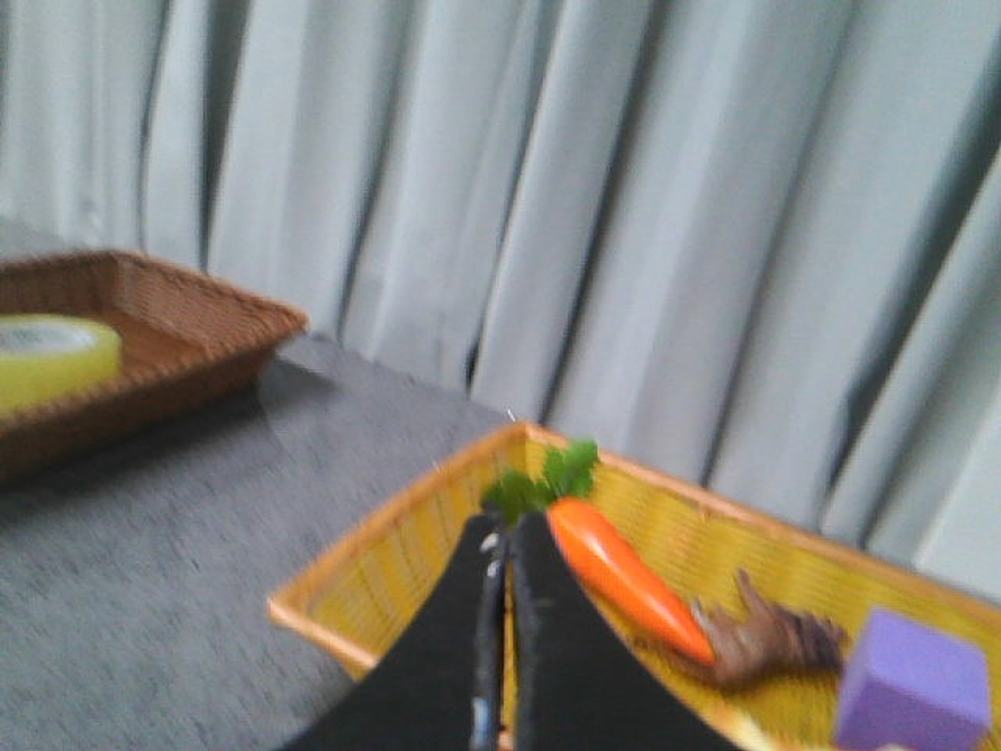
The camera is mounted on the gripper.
Is the carrot seen at <596, 551> farther from the camera than the yellow basket seen at <360, 593>, or is it the other way around?
The carrot.
Along whichever side is longest, how long is the carrot seen at <596, 551>?
13.6 cm.
Width of the carrot seen at <596, 551> greater than 6 cm?
No.
